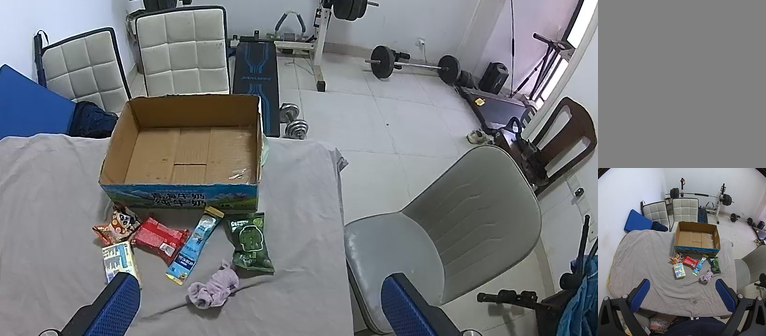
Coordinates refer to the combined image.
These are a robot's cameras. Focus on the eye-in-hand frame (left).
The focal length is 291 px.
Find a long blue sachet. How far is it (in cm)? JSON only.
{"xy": [193, 246], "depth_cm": 57.2}
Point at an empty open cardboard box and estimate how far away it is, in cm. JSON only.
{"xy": [187, 149], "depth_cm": 71.1}
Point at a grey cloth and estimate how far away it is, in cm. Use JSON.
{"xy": [28, 211], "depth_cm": 58.5}
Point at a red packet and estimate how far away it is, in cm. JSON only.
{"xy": [160, 238], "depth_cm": 57.3}
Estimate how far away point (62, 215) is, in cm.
59.2
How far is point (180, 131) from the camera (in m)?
0.74
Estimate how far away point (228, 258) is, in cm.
57.2
